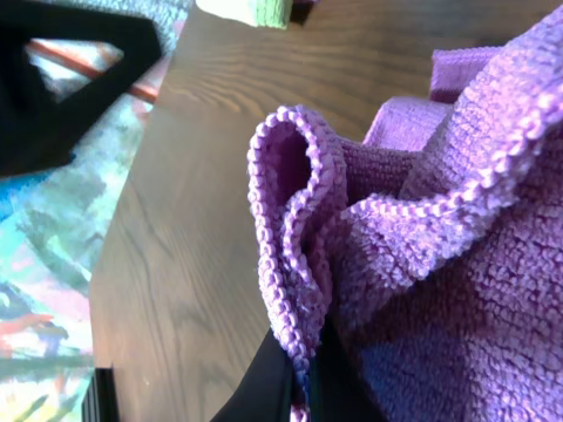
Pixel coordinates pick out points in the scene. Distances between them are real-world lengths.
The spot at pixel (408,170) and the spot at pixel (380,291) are 35 mm apart.
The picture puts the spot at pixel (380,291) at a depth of 82 mm.
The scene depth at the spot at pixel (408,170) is 99 mm.
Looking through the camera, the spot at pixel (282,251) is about 80 mm away.
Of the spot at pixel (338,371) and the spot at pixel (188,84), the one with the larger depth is the spot at pixel (188,84).
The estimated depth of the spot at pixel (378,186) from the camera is 103 mm.
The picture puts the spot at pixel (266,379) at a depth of 64 mm.
